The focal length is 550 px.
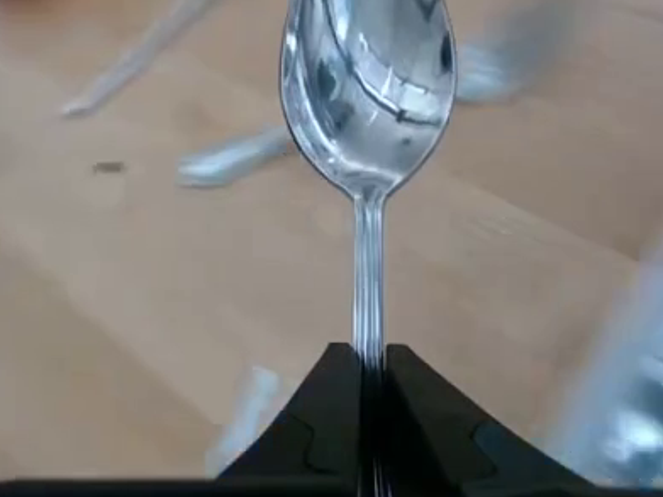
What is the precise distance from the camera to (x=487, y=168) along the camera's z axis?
0.228 m

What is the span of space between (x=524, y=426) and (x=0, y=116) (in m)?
0.348

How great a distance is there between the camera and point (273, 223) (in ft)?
0.827

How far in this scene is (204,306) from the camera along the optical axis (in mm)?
250

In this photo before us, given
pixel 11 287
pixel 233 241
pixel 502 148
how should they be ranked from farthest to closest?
pixel 11 287, pixel 233 241, pixel 502 148

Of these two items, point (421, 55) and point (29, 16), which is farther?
point (29, 16)

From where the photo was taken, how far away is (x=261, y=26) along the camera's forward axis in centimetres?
29.3

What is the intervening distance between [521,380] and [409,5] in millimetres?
137

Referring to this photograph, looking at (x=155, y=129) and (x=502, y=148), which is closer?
(x=502, y=148)

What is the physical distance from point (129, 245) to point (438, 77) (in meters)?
0.204

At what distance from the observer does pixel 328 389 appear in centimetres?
8.2

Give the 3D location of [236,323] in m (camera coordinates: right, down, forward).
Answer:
(-0.042, 0.033, 0.241)

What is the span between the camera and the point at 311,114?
116 millimetres

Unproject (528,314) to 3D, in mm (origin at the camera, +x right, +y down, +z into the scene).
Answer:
(73, 25, 204)

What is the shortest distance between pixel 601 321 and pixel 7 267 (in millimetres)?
295

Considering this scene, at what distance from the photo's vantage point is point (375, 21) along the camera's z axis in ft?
0.381

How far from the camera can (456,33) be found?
25.2 centimetres

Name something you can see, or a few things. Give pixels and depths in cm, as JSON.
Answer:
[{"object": "silver spoon", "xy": [368, 65], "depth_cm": 11.6}]
